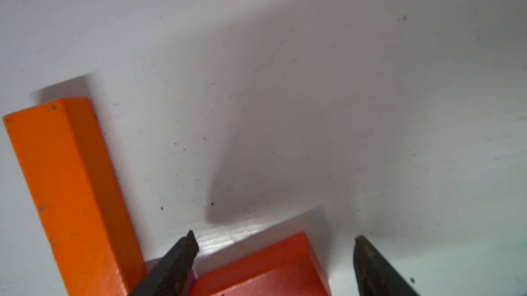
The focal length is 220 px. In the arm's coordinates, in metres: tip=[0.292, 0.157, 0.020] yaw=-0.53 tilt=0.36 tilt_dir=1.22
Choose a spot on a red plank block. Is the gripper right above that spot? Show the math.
Red plank block: at (260, 281)
Going straight down, the gripper lands at: (271, 231)
Error right in the image ≈ -0.004 m
Error up in the image ≈ -0.013 m
Image right, in the arm's axes = (cos(yaw), sin(yaw)) = (cos(-0.53), sin(-0.53)) = (0.863, -0.506)
Image up, in the arm's axes = (-sin(yaw), cos(yaw)) = (0.506, 0.863)
Move = error right × image right + error up × image up = -0.004 × (0.863, -0.506) + (-0.013) × (0.506, 0.863) = (-0.010, -0.009) m
Target = tip + move = (0.292, 0.157) + (-0.010, -0.009) = (0.282, 0.148) m
Distance to move = √((-0.010)² + (-0.009)²) = 0.013 m
Lined up (within 0.02 m)? 0.013 < 0.02, so yes
